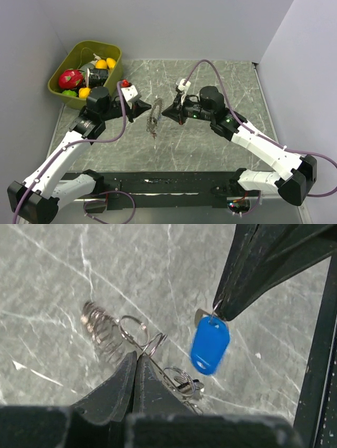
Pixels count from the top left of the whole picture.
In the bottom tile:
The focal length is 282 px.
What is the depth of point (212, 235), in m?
0.576
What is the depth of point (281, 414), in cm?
39.9
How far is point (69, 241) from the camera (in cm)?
58.7
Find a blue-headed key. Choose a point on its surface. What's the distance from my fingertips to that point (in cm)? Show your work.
Where the fingertips would meet: at (139, 361), depth ≈ 14.9 cm
Blue-headed key: at (210, 344), depth ≈ 16.8 cm
Ahead = object depth - fingertip depth = 16.8 - 14.9 = 1.9 cm
Right of the fingertips ≈ 4.2 cm
Down from the fingertips ≈ -0.7 cm
Total distance = √(ahead² + right² + down²) = √(1.9² + 4.2² + (-0.7)²) = 4.7 cm
